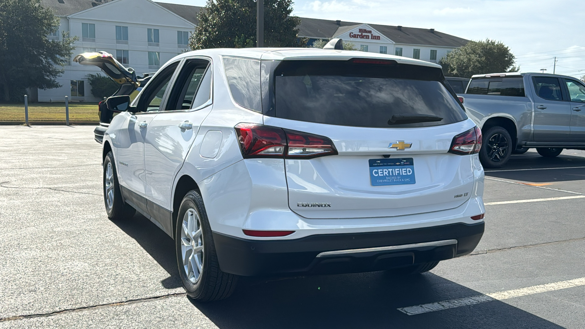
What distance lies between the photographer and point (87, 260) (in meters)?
4.68

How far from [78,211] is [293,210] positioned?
4355 millimetres

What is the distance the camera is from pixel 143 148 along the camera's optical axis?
484cm

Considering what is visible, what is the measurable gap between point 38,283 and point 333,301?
220 centimetres

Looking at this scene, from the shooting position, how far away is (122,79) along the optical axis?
15086 millimetres

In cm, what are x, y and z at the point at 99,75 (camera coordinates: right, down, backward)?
(-2134, -987, -5978)

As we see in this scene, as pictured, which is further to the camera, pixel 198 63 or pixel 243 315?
pixel 198 63

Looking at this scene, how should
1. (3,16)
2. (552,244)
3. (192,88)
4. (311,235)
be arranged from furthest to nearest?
(3,16) → (552,244) → (192,88) → (311,235)

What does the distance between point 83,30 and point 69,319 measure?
63136 millimetres

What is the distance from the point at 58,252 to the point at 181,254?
1580 mm

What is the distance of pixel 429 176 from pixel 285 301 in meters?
1.36

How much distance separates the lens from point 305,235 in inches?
122

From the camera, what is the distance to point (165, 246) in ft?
17.1

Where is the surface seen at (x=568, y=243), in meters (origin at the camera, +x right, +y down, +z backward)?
(2.86, 0.82, -5.61)

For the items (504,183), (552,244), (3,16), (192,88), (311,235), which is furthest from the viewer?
(3,16)

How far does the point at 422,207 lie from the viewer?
341cm

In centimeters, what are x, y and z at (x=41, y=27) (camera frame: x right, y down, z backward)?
(-2541, -1384, -5488)

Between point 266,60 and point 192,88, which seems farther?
point 192,88

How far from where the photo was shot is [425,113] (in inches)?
141

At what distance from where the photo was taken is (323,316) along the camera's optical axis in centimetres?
359

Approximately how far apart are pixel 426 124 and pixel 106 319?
2.41 meters

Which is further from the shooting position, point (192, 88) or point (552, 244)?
point (552, 244)

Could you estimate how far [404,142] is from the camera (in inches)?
132
